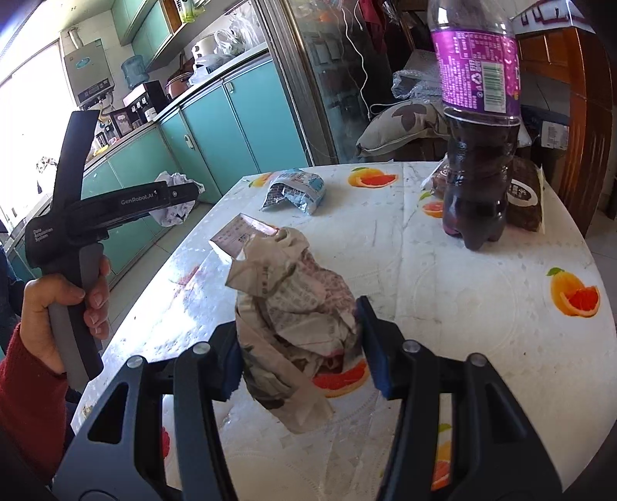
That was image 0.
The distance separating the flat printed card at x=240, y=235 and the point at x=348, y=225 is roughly 11.8 cm.
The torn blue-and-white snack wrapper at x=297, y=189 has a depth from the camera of 28.8 cm.
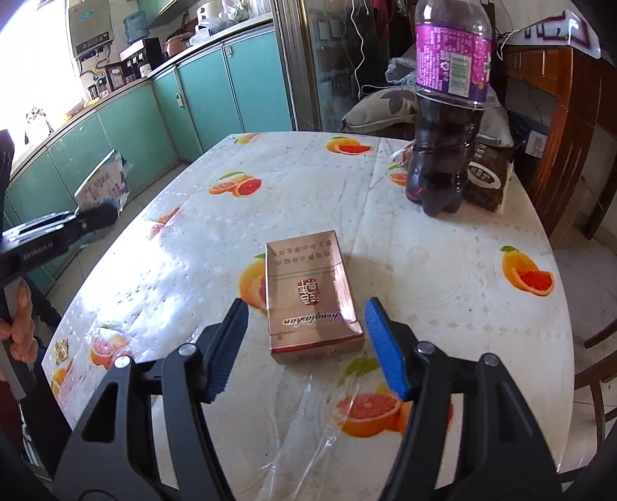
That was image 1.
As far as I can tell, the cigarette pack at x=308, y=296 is 14.5 cm from the camera.
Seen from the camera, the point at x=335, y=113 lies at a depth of 60.3 cm.
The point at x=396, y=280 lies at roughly 17.0 cm from the camera.
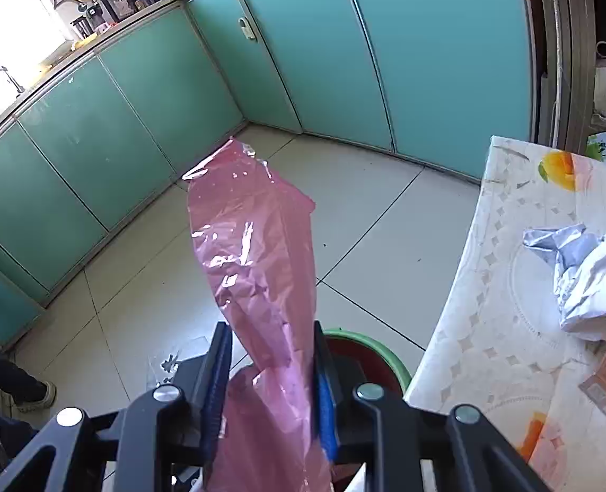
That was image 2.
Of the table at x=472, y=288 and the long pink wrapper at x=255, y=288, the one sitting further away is the table.
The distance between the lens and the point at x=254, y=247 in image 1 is 21.2 cm.
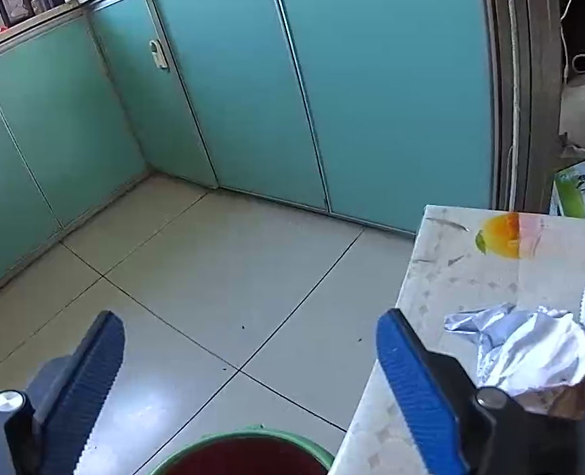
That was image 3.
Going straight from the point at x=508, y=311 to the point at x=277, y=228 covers 94.4 cm.
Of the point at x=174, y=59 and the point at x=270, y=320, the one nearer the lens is the point at x=270, y=320.
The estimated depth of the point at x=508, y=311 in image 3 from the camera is 19.7 cm.
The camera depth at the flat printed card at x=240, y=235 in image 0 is 25.2 cm.
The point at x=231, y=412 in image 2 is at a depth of 9.0 cm.
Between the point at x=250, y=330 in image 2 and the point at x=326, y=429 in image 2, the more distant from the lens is the point at x=250, y=330 in image 2.
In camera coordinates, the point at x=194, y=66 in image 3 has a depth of 101.3 cm.
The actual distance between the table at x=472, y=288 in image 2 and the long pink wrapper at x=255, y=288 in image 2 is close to 14.3 cm.
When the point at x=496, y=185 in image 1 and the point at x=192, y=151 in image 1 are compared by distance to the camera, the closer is the point at x=496, y=185 in image 1.
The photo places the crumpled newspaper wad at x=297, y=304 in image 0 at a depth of 9.1 cm.
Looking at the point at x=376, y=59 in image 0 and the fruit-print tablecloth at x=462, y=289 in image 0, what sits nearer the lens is the fruit-print tablecloth at x=462, y=289 in image 0.
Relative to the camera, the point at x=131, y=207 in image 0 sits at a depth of 12.9 cm.
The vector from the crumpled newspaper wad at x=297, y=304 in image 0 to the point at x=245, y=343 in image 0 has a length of 2.6 cm.
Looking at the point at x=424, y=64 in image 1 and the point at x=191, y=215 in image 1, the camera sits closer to the point at x=424, y=64 in image 1.
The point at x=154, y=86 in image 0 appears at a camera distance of 127.0 cm.
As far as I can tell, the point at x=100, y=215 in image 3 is 141.6 cm from the camera.
